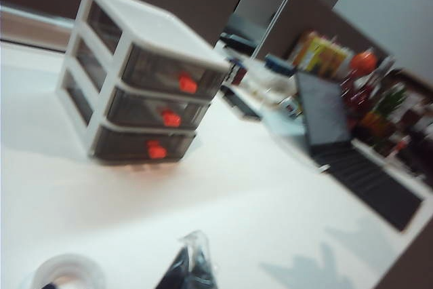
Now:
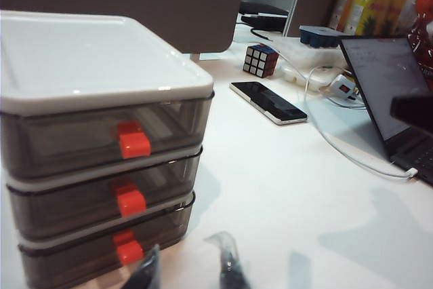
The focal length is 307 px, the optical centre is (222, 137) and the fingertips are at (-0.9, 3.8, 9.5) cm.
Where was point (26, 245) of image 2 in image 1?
[106, 125]
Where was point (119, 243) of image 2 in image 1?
[151, 145]
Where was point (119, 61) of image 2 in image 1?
[180, 39]
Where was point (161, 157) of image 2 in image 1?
[191, 100]
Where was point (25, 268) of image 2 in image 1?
[95, 143]
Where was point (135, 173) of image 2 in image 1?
[175, 104]
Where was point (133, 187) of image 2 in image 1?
[173, 112]
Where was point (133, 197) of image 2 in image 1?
[173, 117]
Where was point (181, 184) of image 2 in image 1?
[193, 122]
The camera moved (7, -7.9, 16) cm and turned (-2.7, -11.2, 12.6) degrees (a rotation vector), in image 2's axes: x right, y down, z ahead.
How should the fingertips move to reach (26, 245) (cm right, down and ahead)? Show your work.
In image 1: (106, 125)
Lens distortion: small
Corrected for the turn = (106, 125) rotated by (2.7, 11.2, -12.6) degrees = (169, 130)
Parallax in x = 169 − 26 = 143 px
Pixels from centre = 169 − 222 = -53 px
Depth = (focal length × move right − pixels from centre × move ahead) / parallax = (307 × 7 − (-53) × 16) / 143 = (2149 − (-848)) / 143 = 2997 / 143 = 21.0 cm
Right of the camera = (x − centre x) × depth / focal length = (26 − 222) × 21.0 / 307 = -13.4 cm
Down from the camera = (y − centre y) × depth / focal length = (245 − 137) × 21.0 / 307 = 7.4 cm
From the fingertips = (right, down, depth) − fingertips = (-13.4, 7.4, 21.0) − (-0.9, 3.8, 9.5) = (-12.5, 3.6, 11.5) cm
Between the fingers? no
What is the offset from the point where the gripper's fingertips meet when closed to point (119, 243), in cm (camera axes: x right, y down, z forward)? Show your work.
In image 1: (151, 145)
Lens distortion: small
Corrected for the turn = (151, 145) rotated by (2.7, 11.2, -12.6) degrees = (214, 139)
Parallax in y = 139 − 243 = -104 px
Pixels from centre = 139 − 137 = 2 px
Depth = (focal length × move down − pixels from centre × move ahead) / parallax = (307 × (-7.9) − 2 × 16) / (-104) = (-2425.3 − 32) / (-104) = -2457.3 / (-104) = 23.6 cm
Right of the camera = (x − centre x) × depth / focal length = (119 − 222) × 23.6 / 307 = -7.9 cm
Down from the camera = (y − centre y) × depth / focal length = (243 − 137) × 23.6 / 307 = 8.1 cm
From the fingertips = (right, down, depth) − fingertips = (-7.9, 8.1, 23.6) − (-0.9, 3.8, 9.5) = (-7.0, 4.3, 14.1) cm
Between the fingers? no
